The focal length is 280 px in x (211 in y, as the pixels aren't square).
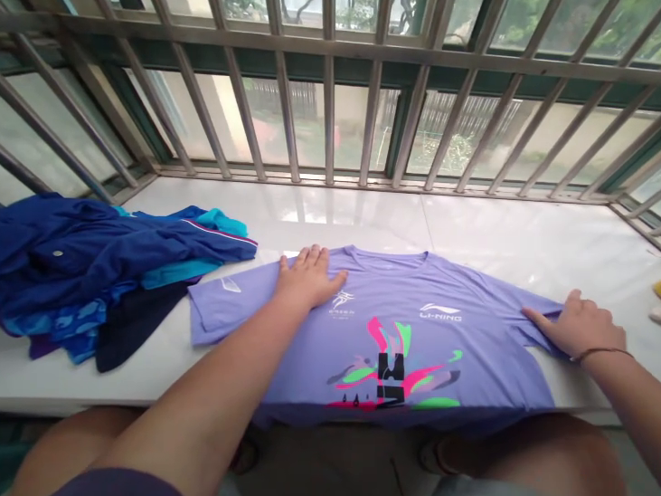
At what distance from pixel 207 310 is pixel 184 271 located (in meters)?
0.114

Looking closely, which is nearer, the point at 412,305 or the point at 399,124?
the point at 412,305

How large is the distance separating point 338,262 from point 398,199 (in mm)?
448

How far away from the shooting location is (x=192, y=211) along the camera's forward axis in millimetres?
749

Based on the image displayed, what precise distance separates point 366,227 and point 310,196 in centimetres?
27.7

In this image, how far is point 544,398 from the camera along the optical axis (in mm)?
403

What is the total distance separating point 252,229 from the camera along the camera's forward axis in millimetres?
1110

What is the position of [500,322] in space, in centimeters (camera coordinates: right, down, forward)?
(31.3, 18.1, 49.0)

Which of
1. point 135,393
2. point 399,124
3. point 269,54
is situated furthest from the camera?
point 399,124

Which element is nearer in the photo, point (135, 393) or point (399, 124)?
point (135, 393)

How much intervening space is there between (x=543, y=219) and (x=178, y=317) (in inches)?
41.62

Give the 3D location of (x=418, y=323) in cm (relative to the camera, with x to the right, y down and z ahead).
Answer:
(16.2, 18.0, 50.4)

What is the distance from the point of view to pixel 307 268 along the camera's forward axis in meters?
0.568

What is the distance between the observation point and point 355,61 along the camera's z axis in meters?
0.573

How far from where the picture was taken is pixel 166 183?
0.903m

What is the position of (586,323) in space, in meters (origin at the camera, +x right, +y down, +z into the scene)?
(0.428, 0.169, 0.425)

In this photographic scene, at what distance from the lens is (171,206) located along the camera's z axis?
97.3 centimetres

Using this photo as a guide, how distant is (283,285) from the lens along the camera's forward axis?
1.718 feet

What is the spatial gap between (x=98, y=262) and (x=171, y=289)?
12.4 cm

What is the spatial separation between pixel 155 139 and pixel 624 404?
1196 mm

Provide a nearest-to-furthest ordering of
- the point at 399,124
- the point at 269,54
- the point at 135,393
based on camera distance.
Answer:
the point at 135,393 < the point at 269,54 < the point at 399,124

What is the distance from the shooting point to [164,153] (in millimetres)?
882
